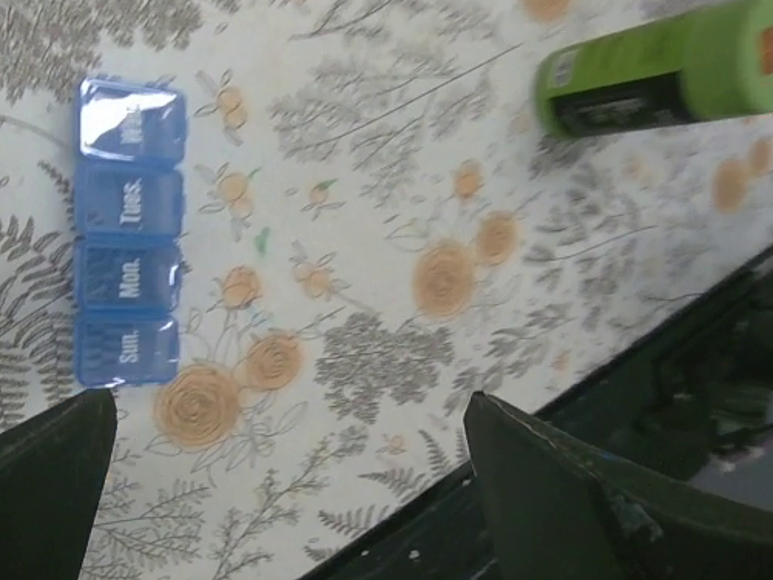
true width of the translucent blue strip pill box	0.037 m.
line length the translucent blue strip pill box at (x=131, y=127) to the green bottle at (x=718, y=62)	0.238 m.
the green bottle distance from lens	0.246 m.
